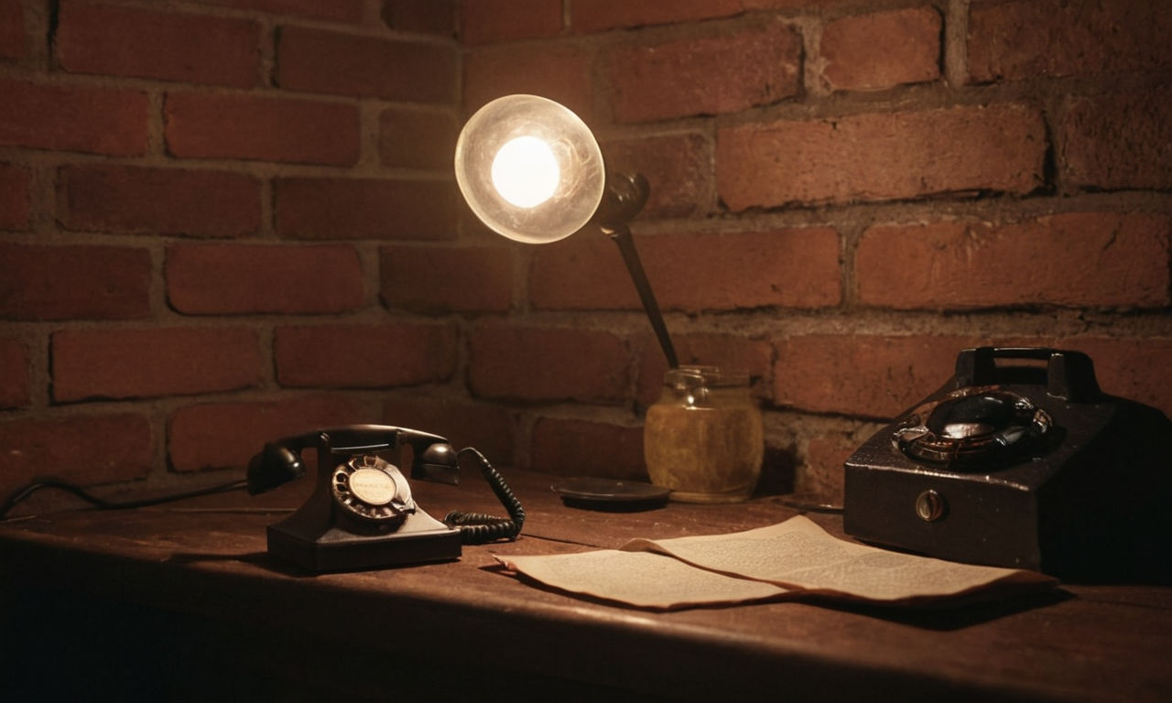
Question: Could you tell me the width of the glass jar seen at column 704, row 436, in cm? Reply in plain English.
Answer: A grasp on the glass jar seen at column 704, row 436 requires a jaw opening of about 9.4 centimeters.

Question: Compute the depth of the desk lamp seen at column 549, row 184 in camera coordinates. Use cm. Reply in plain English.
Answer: The desk lamp seen at column 549, row 184 has a depth from the camera of 129.0 centimeters.

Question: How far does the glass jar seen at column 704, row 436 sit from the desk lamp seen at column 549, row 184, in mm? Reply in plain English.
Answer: The Euclidean distance from the desk lamp seen at column 549, row 184 to the glass jar seen at column 704, row 436 measures 229 millimeters.

